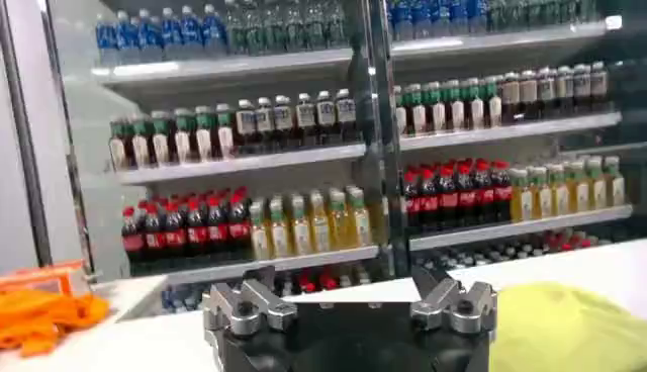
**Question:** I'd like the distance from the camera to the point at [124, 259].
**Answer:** Approximately 1147 mm.

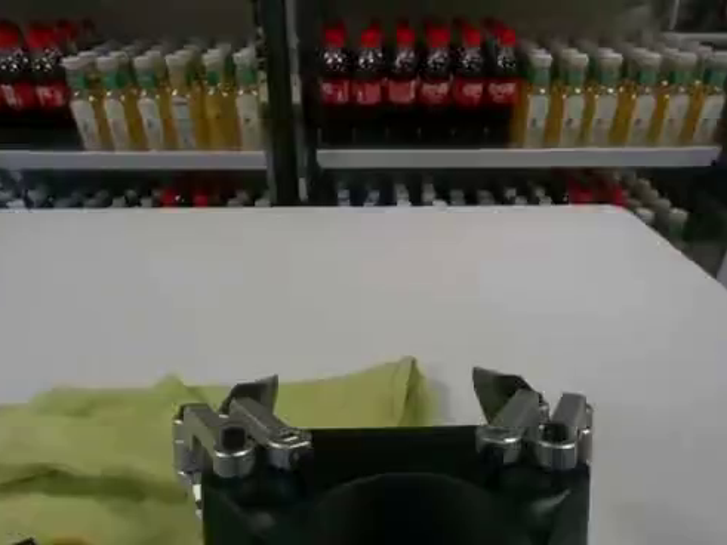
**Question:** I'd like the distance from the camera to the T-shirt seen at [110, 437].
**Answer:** Approximately 296 mm.

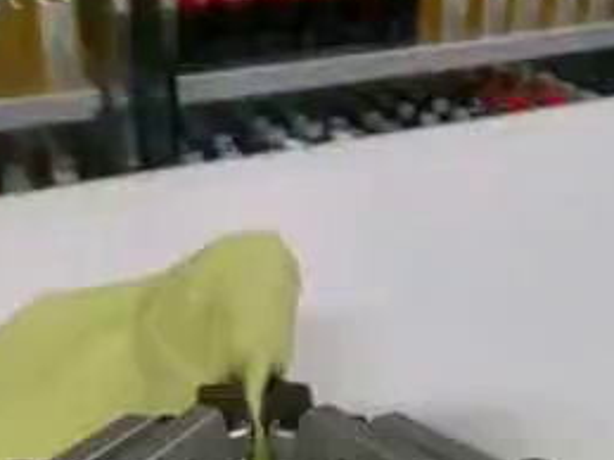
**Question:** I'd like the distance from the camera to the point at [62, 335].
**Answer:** Approximately 348 mm.

